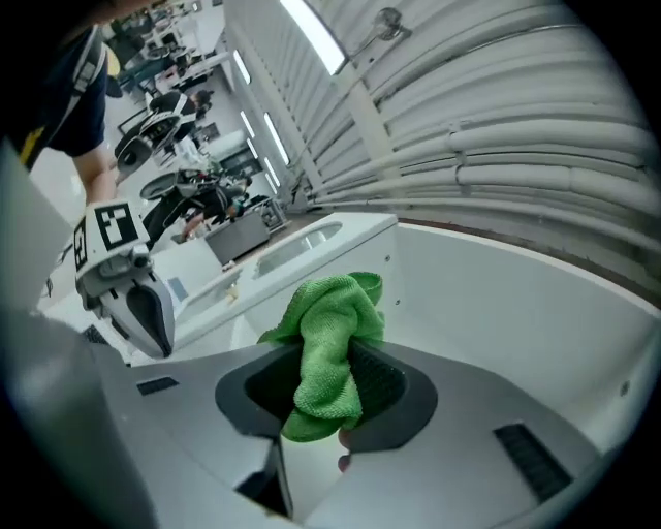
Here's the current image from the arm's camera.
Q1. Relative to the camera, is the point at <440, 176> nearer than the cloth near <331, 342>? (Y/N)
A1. N

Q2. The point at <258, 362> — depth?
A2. About 0.063 meters.

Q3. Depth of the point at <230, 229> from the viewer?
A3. Estimated at 2.333 meters.

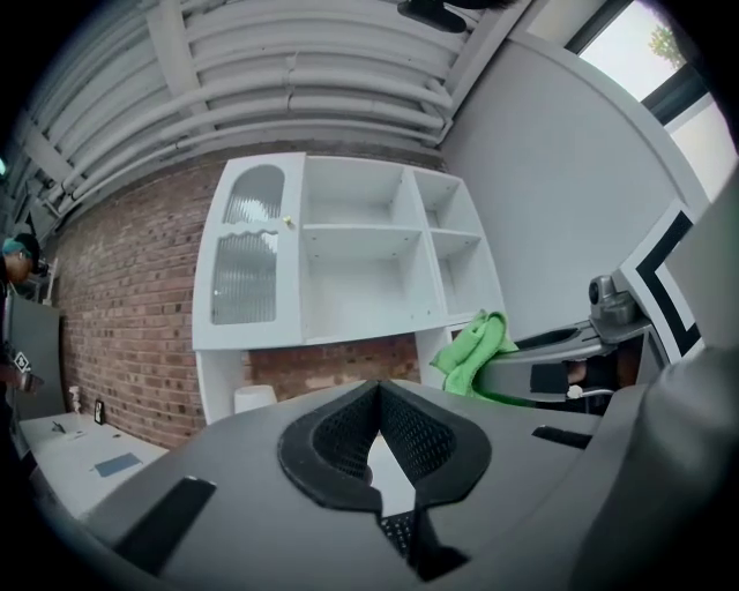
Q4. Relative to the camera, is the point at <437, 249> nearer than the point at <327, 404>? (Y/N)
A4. N

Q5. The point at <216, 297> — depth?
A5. About 0.368 meters.

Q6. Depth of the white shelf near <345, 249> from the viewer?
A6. Estimated at 0.640 meters.

